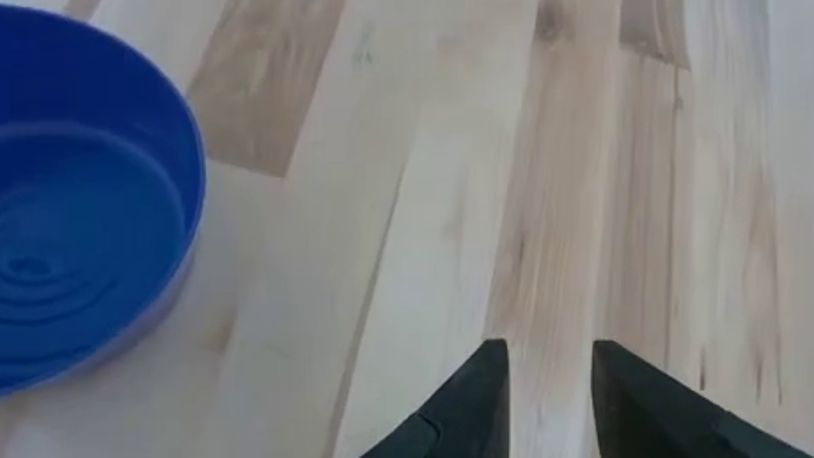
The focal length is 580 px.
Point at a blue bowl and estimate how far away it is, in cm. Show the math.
Pixel: (64, 160)
Endpoints: (65, 18), (65, 370)
Size in pixels = 370 - 18 = 352 px
Actual size ~ 10.9 cm
Distance = focal length * actual size / size in pixels = 580 * 10.9 / 352 = 18.0 cm
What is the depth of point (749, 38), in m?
0.309
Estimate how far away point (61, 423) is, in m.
0.174
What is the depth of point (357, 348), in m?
0.203
